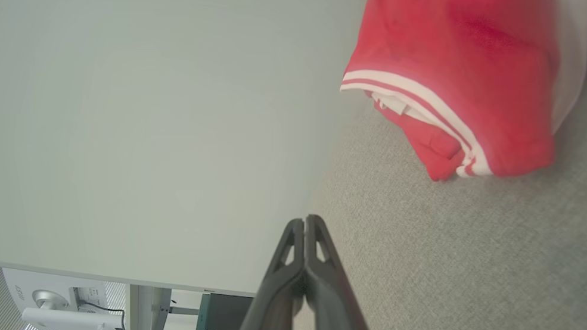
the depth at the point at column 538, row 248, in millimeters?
117 mm
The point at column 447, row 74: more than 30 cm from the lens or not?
No
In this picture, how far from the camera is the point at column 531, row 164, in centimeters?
11.5 cm
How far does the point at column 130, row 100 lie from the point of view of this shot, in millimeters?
644 mm
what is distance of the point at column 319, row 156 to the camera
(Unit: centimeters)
75.0 cm
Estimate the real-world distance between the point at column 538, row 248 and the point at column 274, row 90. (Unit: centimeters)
60.9 cm
